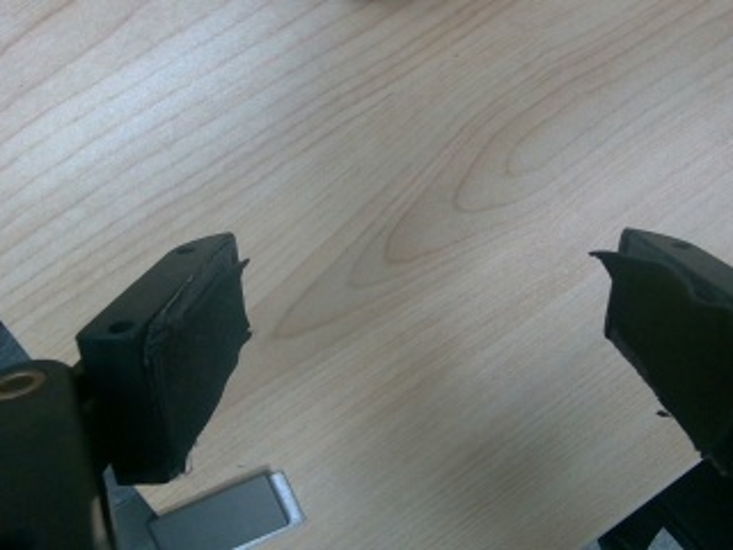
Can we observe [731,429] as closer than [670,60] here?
Yes

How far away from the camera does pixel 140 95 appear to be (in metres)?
0.168

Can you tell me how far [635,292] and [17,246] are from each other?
7.26 inches

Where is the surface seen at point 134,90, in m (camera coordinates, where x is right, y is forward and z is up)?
(-0.077, 0.167, 0.061)

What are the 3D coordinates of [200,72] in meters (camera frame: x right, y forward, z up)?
(-0.055, 0.168, 0.068)

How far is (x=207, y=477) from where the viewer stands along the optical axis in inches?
6.87

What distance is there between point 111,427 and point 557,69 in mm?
171

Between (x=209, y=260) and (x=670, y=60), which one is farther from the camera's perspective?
(x=670, y=60)

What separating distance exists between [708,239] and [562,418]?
0.280 ft

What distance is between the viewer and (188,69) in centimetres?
16.7

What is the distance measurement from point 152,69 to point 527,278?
0.480 ft

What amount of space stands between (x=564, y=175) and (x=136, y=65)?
15.1 centimetres

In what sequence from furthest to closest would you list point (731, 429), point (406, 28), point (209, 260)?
point (406, 28)
point (209, 260)
point (731, 429)

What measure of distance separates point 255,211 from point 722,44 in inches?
7.01

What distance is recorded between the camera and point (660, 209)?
17.4cm

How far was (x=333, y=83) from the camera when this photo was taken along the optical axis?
16.9 cm

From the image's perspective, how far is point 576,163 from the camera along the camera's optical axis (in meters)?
0.173

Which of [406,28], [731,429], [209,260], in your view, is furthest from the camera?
[406,28]

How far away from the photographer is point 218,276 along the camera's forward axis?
9.6 cm

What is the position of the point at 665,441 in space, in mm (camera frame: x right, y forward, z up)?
(112, 179, -62)

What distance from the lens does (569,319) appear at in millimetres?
175

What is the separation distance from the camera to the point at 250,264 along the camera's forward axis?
171mm

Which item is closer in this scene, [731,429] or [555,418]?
[731,429]
